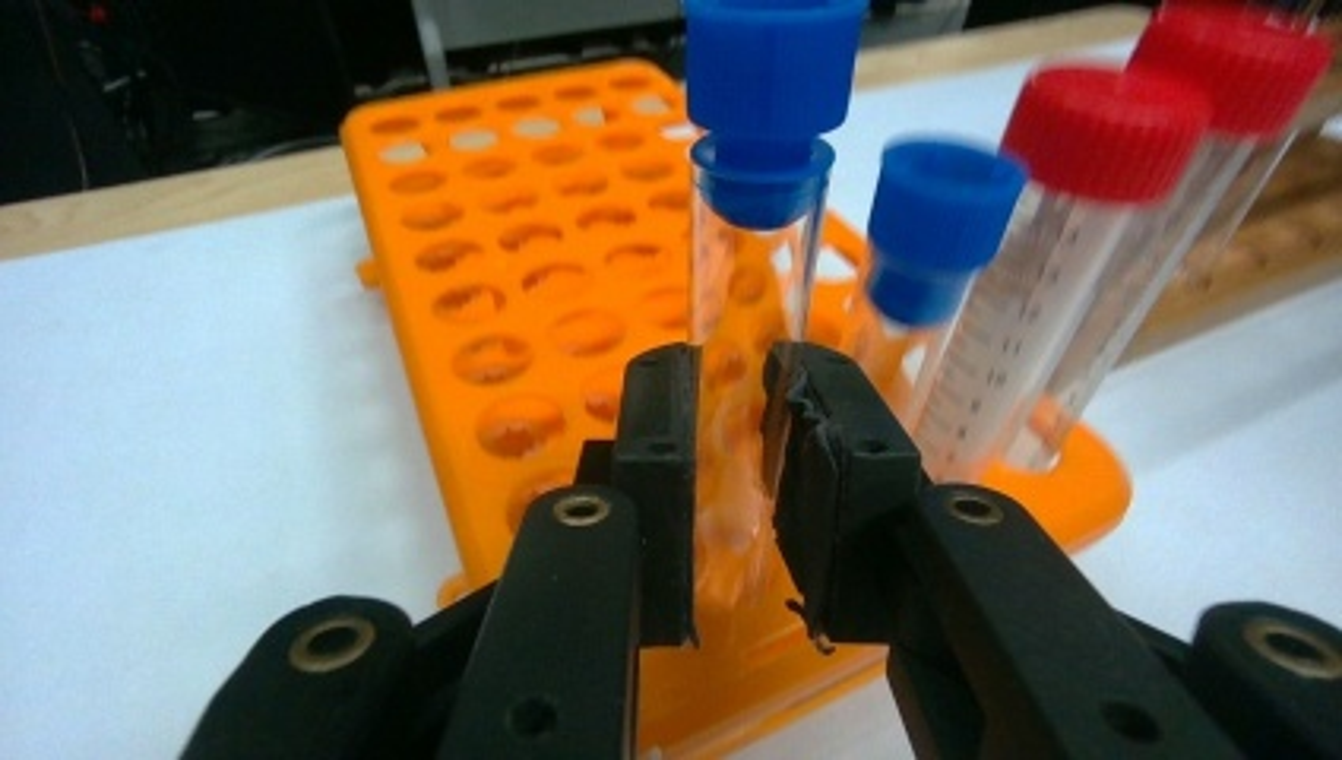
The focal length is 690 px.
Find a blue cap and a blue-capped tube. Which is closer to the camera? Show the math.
Blue cap: pixel (947, 185), depth ≈ 7.7 cm
Blue-capped tube: pixel (770, 52), depth ≈ 5.4 cm
Compare the depths: 5.4 < 7.7
Answer: blue-capped tube
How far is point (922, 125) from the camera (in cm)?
35.3
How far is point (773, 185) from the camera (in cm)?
6.1
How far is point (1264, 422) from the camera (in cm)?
20.6
